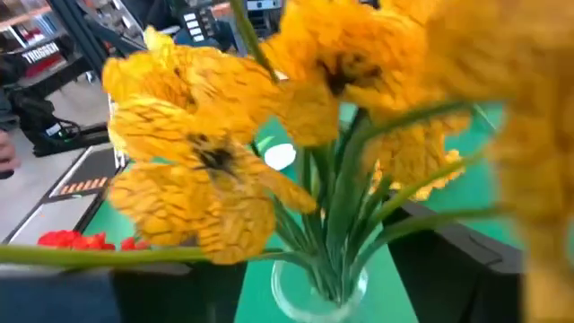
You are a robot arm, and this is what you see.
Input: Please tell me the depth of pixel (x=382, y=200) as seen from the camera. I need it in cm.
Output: 10.1 cm
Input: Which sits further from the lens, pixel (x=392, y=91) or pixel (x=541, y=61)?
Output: pixel (x=392, y=91)
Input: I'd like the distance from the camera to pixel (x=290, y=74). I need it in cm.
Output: 7.1 cm
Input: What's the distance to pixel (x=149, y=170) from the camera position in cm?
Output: 6.4 cm
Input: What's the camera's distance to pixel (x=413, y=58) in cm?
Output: 6.3 cm
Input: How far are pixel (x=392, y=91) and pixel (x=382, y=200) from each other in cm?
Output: 4.5 cm
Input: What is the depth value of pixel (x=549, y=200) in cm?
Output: 4.6 cm
